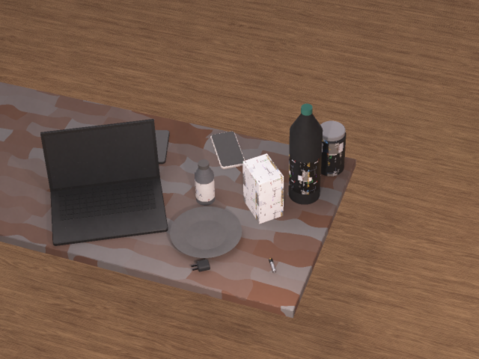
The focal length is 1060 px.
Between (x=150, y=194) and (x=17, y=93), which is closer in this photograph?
(x=150, y=194)

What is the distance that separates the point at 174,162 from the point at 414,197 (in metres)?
1.426

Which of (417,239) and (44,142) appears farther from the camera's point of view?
(417,239)

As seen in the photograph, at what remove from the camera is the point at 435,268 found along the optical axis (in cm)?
391.3

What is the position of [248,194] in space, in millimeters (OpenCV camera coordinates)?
(24, 42, 2899)

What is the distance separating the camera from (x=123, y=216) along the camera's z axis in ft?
9.516

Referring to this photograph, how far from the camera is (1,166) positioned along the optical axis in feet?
10.102

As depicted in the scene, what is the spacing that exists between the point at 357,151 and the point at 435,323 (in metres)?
0.939

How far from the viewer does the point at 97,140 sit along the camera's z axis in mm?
2915

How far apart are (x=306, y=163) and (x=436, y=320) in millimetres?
1171

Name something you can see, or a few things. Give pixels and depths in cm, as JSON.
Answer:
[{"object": "phone", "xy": [227, 149], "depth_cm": 309.9}, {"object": "box", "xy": [263, 188], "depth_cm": 280.2}]

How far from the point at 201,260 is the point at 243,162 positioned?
292 mm

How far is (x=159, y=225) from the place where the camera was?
2.872m

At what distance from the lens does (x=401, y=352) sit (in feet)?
11.924

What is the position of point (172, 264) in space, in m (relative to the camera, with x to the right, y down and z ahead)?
(-0.176, 0.223, 2.783)

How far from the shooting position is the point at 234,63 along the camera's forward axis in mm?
4863

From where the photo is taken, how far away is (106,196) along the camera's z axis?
2.961 metres
